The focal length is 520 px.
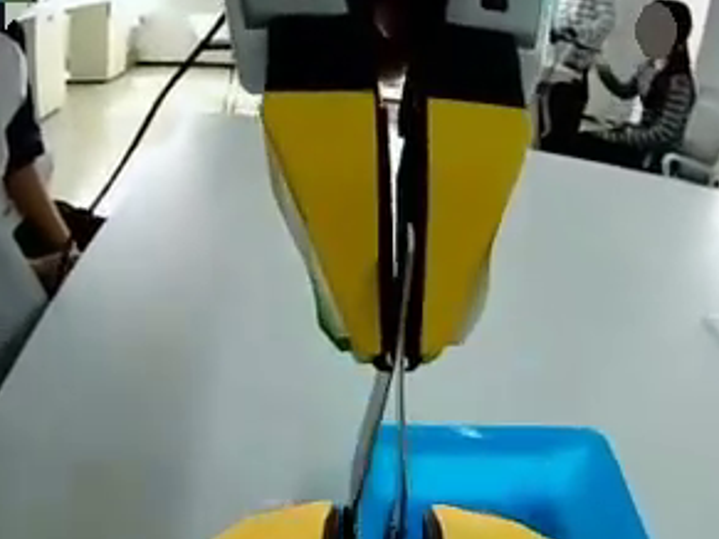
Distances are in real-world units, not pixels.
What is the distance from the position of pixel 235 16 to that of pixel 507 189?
0.069m

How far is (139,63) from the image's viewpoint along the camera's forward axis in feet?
13.667

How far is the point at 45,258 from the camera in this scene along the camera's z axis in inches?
30.22

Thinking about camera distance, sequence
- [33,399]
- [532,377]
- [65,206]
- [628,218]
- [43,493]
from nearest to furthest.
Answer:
[43,493] → [33,399] → [532,377] → [628,218] → [65,206]

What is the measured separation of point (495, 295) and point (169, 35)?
4481 mm

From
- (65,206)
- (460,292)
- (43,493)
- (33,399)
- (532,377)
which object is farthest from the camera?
(65,206)

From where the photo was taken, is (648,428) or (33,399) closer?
(33,399)

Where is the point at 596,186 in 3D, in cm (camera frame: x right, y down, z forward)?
(35.2, -12.5, 71.5)

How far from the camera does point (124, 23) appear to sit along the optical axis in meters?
3.705

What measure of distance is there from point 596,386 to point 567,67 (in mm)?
2274

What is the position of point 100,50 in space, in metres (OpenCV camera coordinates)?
(-2.036, -1.692, 3.452)

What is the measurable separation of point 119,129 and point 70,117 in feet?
1.639

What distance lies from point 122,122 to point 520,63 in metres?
3.257

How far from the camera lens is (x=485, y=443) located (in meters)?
0.223

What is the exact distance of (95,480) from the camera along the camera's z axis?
0.732 feet

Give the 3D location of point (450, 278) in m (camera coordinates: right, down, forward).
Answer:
(0.015, 0.001, 0.085)

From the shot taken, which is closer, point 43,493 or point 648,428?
point 43,493

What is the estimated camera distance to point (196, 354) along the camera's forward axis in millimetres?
316

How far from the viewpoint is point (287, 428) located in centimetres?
27.6

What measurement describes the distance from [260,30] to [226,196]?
42.6 cm

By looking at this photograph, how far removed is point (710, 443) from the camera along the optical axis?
29.0 cm

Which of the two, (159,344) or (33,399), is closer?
(33,399)

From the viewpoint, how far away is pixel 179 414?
271 mm
